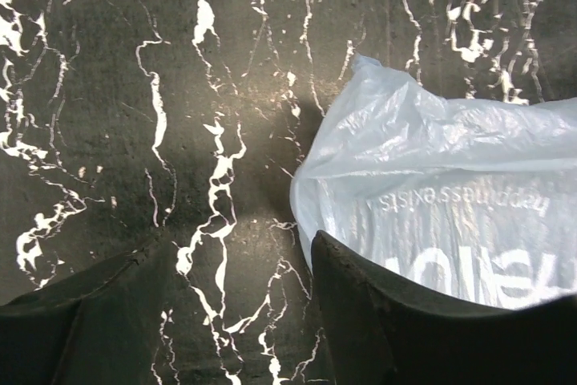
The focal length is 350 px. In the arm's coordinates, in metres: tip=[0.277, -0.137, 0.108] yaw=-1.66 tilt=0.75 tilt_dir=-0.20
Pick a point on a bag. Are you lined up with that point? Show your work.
Bag: pixel (457, 184)
Going straight down, the gripper lands at: (227, 202)
Error right in the image ~ 0.141 m
Error up in the image ~ 0.017 m
Image right, in the arm's axes = (cos(yaw), sin(yaw)) = (cos(-1.66), sin(-1.66)) = (-0.089, -0.996)
Image up, in the arm's axes = (-sin(yaw), cos(yaw)) = (0.996, -0.089)
Move = error right * image right + error up * image up = 0.141 * (-0.089, -0.996) + 0.017 * (0.996, -0.089) = (0.004, -0.142) m
Target = tip + move = (0.277, -0.137) + (0.004, -0.142) = (0.281, -0.279) m
Length of the move = sqrt(0.004**2 + (-0.142)**2) = 0.142 m
Lined up (within 0.02 m)? 0.142 >= 0.02, so no
